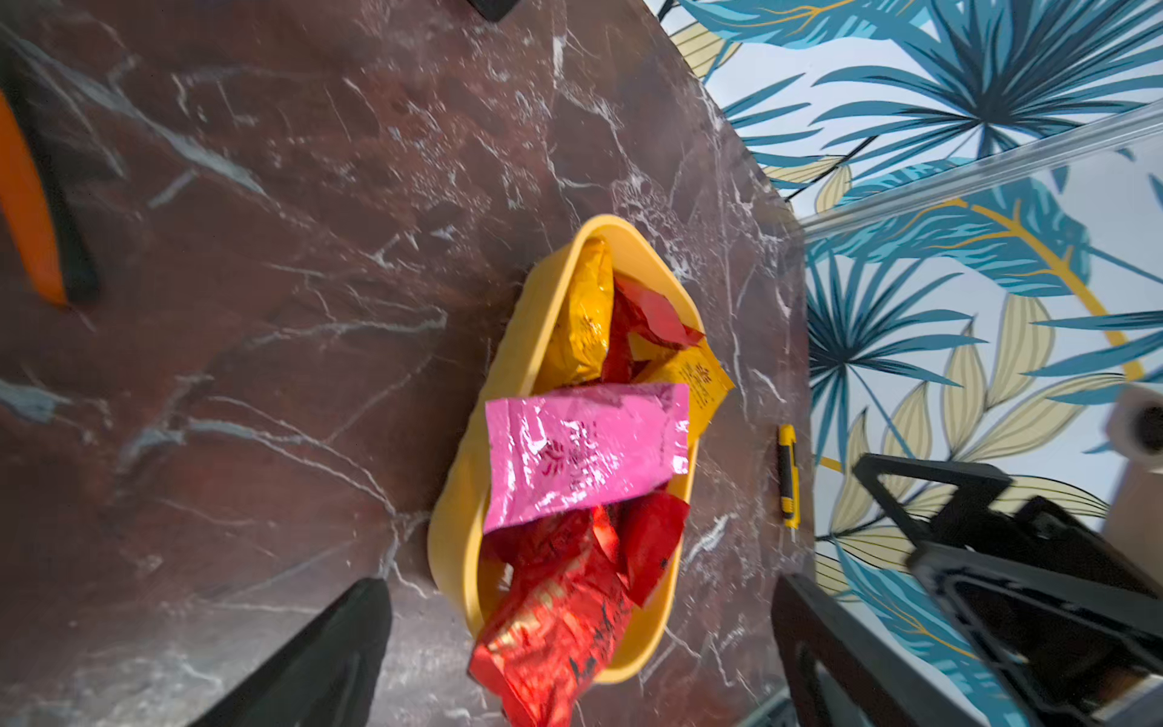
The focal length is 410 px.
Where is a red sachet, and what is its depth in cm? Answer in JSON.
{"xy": [652, 516], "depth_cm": 21.7}
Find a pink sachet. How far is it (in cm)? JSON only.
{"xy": [587, 445], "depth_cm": 18.7}
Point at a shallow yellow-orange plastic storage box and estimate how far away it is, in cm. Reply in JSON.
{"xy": [466, 577], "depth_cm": 16.8}
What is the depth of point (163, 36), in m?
0.17
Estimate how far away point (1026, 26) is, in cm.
48.2
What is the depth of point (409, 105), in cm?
24.0
